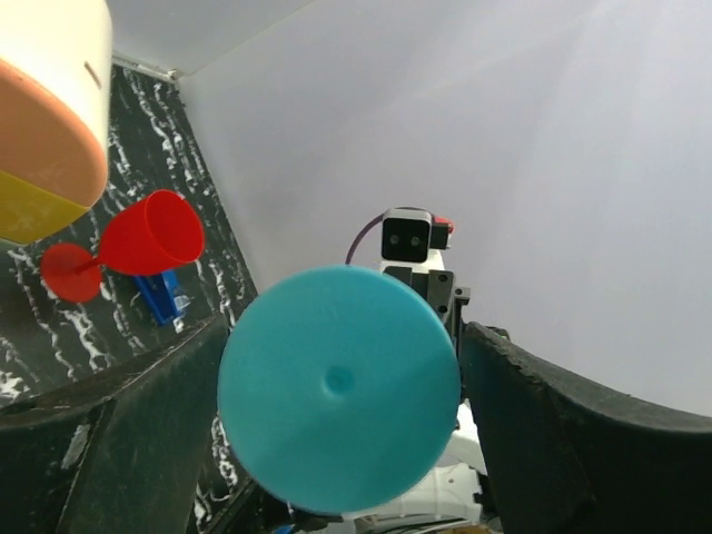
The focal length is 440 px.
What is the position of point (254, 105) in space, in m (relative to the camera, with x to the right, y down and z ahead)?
(-0.189, -0.334, 0.879)

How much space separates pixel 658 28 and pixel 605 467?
2.672 feet

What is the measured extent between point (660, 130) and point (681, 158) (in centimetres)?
5.2

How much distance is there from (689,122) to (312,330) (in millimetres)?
772

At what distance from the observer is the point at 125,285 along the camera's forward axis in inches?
22.95

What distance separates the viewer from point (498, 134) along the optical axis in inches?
29.02

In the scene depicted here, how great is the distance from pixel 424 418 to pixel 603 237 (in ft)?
2.323

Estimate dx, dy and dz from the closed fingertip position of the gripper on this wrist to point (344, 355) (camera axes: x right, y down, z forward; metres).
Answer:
(0.001, 0.006, -0.024)

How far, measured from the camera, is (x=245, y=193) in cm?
91.0

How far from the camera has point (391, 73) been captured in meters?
0.786

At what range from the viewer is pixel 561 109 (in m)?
0.699

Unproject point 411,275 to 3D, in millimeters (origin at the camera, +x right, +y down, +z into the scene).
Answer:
(51, 4, 354)

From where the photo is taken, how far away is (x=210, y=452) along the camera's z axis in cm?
62.1

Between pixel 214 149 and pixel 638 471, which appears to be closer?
pixel 638 471

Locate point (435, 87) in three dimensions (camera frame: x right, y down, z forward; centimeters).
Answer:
(15.4, -32.1, 76.3)

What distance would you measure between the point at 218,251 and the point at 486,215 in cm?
48.7

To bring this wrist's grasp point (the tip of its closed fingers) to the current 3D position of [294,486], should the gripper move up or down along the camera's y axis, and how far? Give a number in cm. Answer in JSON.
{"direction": "down", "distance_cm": 4.4}

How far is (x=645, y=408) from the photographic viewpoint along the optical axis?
0.246ft

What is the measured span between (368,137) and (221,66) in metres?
0.350

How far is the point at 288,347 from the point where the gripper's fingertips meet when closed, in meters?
0.028

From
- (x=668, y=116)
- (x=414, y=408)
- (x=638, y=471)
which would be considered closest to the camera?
(x=638, y=471)

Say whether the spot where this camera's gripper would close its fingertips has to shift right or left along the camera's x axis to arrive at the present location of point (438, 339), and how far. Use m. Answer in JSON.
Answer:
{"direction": "right", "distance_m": 0.028}

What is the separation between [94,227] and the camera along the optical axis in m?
0.569

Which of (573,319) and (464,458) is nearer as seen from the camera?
(464,458)

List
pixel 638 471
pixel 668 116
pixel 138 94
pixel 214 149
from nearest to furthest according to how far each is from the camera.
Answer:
pixel 638 471 → pixel 668 116 → pixel 138 94 → pixel 214 149

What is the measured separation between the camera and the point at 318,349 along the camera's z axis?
0.126 metres
